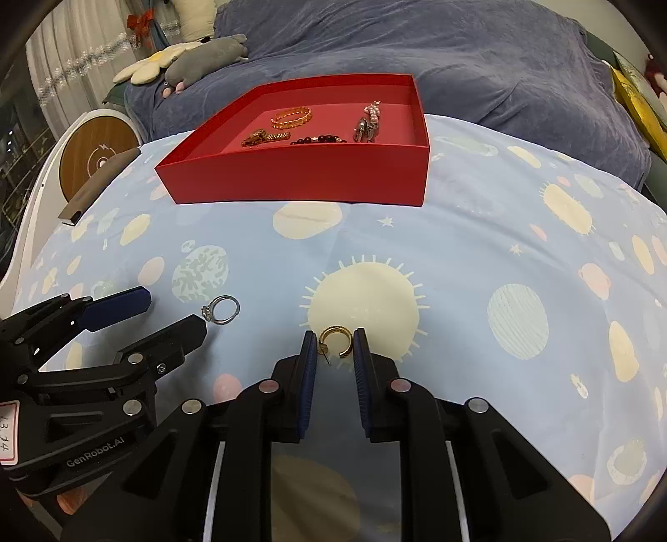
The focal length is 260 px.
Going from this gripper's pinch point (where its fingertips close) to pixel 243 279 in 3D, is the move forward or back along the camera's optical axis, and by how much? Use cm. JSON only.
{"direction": "forward", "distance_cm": 3.0}

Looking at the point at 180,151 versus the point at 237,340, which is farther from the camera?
the point at 180,151

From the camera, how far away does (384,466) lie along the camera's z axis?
3.48 inches

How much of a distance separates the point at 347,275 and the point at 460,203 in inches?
4.13

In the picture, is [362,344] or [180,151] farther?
[180,151]

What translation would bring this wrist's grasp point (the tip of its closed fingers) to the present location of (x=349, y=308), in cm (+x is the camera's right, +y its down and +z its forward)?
(0.7, -1.6, 0.9)

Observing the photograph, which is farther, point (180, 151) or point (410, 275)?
point (180, 151)

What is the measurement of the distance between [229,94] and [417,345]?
952 mm

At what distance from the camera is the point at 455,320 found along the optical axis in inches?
4.95

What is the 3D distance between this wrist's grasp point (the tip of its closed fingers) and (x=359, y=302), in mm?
25

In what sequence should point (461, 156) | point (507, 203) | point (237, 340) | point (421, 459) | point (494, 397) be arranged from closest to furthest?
point (421, 459) < point (494, 397) < point (237, 340) < point (507, 203) < point (461, 156)

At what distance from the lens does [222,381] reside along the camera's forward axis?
12.1 cm

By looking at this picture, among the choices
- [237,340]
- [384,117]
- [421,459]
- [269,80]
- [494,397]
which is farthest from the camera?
[269,80]

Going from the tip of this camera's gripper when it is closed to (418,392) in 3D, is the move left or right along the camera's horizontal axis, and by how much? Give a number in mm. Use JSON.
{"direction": "right", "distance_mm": 27}

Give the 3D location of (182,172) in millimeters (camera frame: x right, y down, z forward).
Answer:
(-134, -87, 188)

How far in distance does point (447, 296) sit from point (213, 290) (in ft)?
0.478

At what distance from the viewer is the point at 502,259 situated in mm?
142

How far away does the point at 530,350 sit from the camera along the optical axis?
0.107 m

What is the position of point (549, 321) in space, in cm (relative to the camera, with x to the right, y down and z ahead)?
(13.2, 3.1, 11.4)

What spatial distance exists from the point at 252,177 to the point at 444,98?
0.645 meters

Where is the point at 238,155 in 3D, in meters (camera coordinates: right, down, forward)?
(-0.071, -0.085, 0.167)

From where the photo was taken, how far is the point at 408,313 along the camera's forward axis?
132mm

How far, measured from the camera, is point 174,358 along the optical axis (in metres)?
0.095

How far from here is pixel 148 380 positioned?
75 mm

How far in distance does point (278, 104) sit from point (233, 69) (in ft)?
2.515

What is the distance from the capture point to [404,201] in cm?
17.4

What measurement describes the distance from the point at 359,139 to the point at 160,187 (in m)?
0.246
